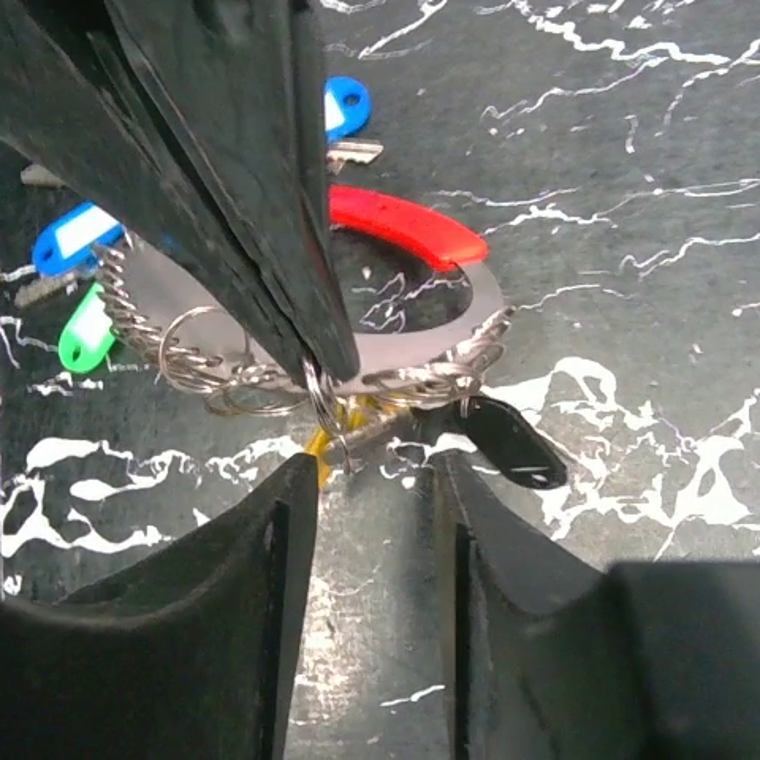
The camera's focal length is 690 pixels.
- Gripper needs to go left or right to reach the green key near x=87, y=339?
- Left.
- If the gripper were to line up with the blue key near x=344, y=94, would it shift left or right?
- Left.
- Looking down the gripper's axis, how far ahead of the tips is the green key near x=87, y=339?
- 8.4 cm.
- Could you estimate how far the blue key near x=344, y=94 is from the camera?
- 24.1 cm.
